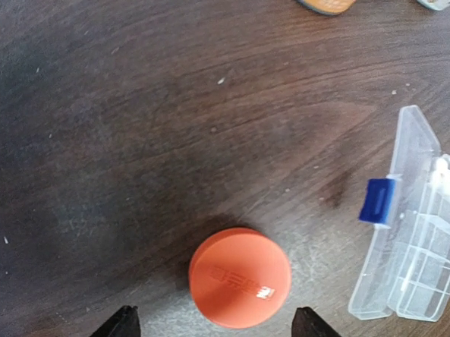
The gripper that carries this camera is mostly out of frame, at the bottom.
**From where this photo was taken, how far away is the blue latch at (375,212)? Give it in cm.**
Around 11.8 cm.

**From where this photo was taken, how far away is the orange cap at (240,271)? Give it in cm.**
Around 11.8 cm.

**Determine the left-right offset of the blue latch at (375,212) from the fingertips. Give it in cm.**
8.5 cm to the right.

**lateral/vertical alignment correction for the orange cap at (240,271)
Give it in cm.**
1.1 cm to the right, 0.3 cm up.

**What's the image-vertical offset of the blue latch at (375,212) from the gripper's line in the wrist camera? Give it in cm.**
2.7 cm up.

